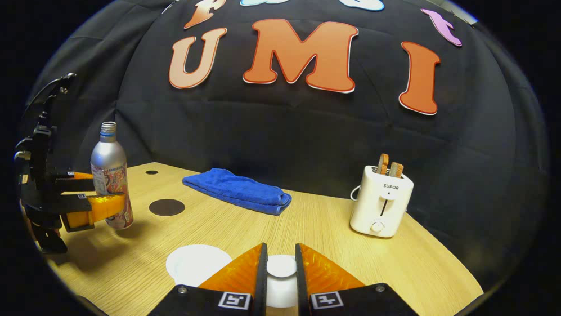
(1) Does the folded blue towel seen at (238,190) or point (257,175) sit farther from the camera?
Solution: Point (257,175)
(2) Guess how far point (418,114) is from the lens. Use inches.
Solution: Approximately 17.2 in
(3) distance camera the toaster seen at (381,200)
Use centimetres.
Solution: Approximately 34.5 cm
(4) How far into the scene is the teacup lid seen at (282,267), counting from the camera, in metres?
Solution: Approximately 0.107 m
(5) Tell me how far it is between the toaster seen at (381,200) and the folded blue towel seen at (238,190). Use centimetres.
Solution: Approximately 40.2 cm
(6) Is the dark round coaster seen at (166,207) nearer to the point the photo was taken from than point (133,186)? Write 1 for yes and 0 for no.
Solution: 1
